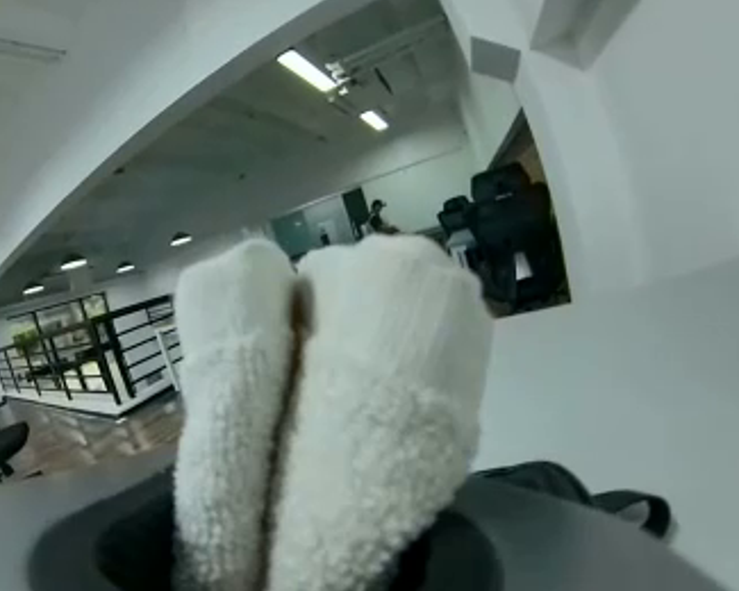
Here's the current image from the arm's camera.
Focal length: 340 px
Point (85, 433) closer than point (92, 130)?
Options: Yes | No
No

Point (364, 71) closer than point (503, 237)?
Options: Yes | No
No

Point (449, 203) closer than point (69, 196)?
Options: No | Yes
No

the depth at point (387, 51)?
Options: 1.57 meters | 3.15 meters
3.15 meters

